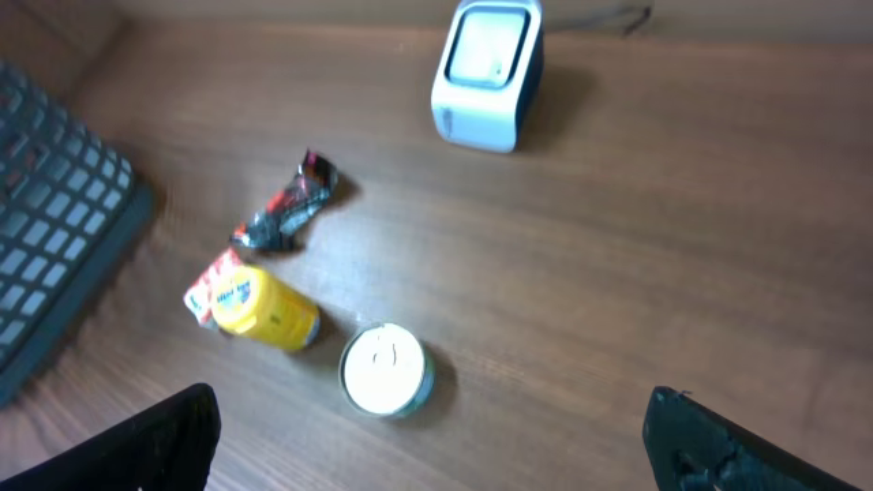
The distance from the gripper fingertips to the can @ (386, 366) is what? (Unit: centimetres) Tell me briefly. Answer: The can @ (386, 366) sits 27.5 centimeters from the gripper's fingertips.
